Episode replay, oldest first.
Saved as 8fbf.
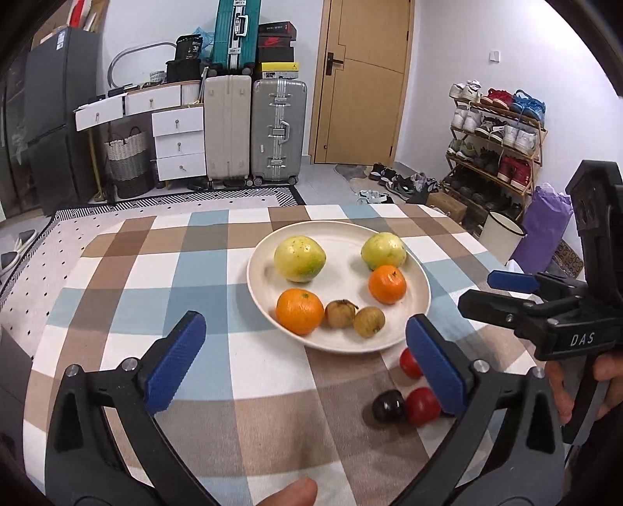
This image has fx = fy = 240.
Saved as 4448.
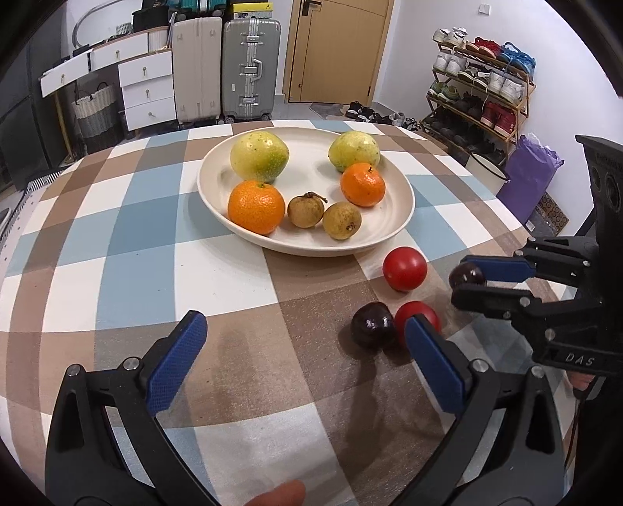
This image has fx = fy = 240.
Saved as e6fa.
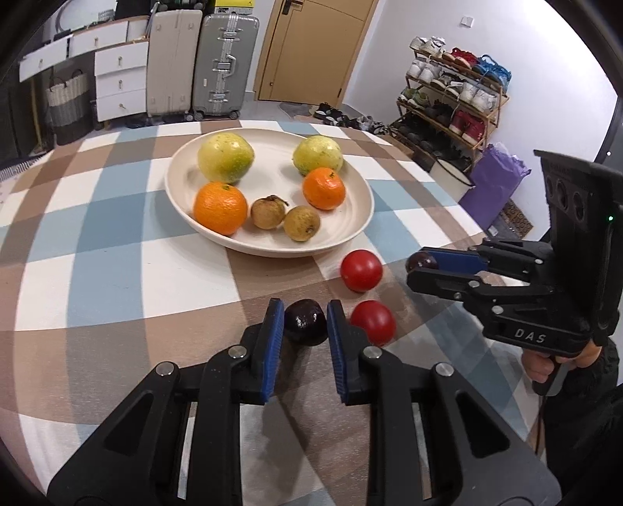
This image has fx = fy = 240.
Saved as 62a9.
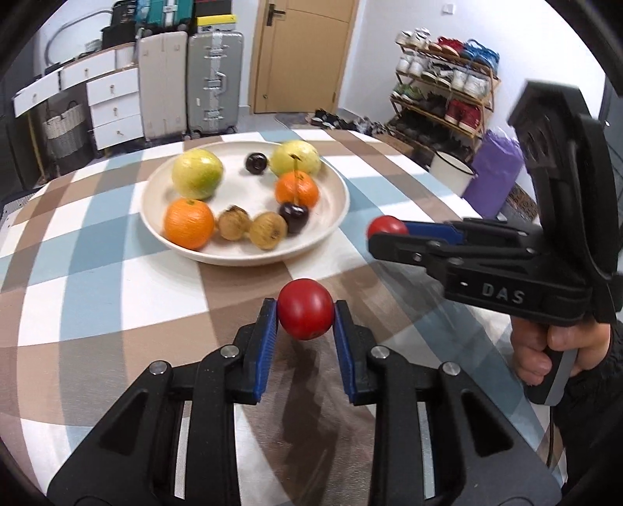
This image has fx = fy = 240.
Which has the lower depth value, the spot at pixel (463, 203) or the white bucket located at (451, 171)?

the spot at pixel (463, 203)

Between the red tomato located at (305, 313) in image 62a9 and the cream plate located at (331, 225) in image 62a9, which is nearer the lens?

the red tomato

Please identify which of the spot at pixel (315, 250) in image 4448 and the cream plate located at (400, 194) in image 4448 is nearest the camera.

the spot at pixel (315, 250) in image 4448

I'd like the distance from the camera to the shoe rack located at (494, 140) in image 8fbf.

95.8 centimetres

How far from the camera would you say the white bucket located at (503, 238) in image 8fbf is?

87.4 centimetres

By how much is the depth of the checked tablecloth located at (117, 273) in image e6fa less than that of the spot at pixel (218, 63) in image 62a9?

91.7 centimetres

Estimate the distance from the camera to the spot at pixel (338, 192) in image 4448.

22.7 centimetres

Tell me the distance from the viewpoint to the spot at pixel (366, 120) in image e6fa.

169.5 centimetres

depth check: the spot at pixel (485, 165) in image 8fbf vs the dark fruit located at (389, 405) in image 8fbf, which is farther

the spot at pixel (485, 165) in image 8fbf

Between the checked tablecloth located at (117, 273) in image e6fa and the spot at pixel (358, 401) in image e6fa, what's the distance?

16.8 centimetres

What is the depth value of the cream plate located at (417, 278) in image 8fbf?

25.6 centimetres

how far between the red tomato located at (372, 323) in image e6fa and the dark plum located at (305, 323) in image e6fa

4.2 centimetres

